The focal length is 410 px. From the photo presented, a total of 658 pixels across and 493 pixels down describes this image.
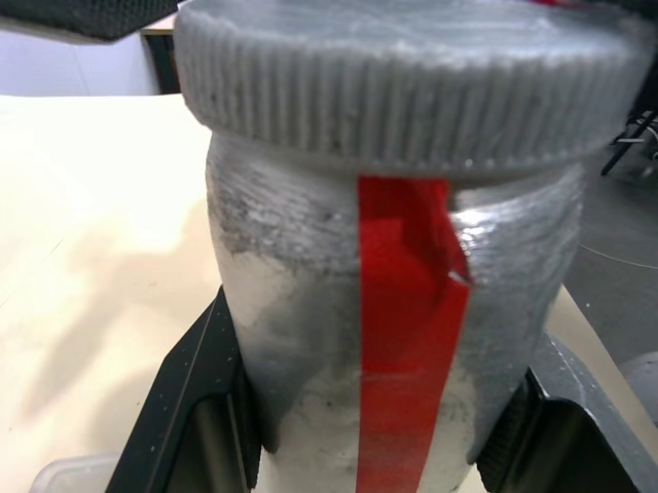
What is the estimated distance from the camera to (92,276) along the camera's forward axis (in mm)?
301

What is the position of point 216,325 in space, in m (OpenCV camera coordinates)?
(-0.019, 0.013, 0.069)

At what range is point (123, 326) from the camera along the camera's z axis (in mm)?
261

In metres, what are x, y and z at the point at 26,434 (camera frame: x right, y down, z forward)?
(-0.153, 0.095, 0.203)

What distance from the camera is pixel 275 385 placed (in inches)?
2.30

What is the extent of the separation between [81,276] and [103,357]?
0.297 feet

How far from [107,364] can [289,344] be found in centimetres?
23.0

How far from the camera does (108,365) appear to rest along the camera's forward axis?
0.237m

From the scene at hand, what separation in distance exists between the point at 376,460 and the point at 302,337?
24 millimetres

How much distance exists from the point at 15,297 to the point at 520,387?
0.338m

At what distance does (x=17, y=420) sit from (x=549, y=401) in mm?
255

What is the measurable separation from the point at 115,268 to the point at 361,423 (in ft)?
0.996

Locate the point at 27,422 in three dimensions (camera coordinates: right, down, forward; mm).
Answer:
(-157, 91, 208)

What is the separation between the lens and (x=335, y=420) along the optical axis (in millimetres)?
57

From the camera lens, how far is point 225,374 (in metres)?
0.061

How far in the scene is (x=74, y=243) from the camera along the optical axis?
0.339m

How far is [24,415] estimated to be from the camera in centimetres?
21.1

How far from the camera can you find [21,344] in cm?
24.9
